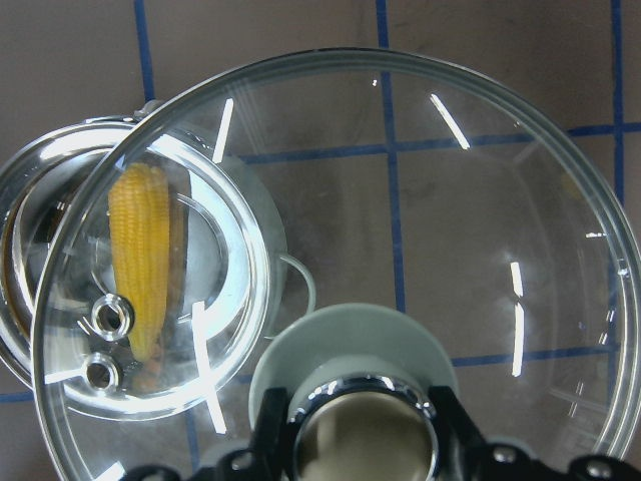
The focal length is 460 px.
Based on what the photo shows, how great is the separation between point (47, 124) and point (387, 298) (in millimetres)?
396

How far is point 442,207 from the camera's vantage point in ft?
1.544

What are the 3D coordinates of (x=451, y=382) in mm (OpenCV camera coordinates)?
(39, 45, 144)

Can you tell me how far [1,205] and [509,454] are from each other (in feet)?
1.296

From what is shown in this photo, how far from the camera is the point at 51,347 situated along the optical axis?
137 millimetres

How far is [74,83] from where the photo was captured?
470mm

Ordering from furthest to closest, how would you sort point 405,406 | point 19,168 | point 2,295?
point 2,295, point 19,168, point 405,406

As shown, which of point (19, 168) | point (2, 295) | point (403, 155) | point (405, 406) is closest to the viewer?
point (405, 406)

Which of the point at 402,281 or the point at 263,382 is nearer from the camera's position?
the point at 263,382

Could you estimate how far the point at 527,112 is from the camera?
135 millimetres

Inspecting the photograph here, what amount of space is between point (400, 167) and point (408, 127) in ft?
0.239

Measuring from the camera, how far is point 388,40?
1.522 ft

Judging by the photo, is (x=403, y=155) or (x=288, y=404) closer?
(x=288, y=404)

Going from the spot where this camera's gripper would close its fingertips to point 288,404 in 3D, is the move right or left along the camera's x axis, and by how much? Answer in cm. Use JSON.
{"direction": "left", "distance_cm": 2.3}

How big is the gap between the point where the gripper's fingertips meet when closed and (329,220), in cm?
32.6

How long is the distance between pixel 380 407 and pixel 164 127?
3.96 inches

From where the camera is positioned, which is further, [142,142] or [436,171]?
[436,171]

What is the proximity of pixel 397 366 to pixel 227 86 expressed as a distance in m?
0.098

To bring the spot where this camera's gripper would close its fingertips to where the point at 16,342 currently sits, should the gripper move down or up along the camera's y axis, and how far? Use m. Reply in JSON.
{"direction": "down", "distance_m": 0.026}

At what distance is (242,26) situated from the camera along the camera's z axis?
0.463 m

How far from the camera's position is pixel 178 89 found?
1.541 ft

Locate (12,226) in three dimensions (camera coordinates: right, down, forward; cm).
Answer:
(-25.3, -0.8, 37.2)

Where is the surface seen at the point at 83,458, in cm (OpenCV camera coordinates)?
(-7.3, 6.6, 13.8)

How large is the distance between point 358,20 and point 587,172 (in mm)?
382

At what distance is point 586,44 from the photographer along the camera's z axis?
465 millimetres

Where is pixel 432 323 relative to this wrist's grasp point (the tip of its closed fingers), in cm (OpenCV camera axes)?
(10.2, 3.2, 33.6)

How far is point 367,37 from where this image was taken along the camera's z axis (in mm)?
464
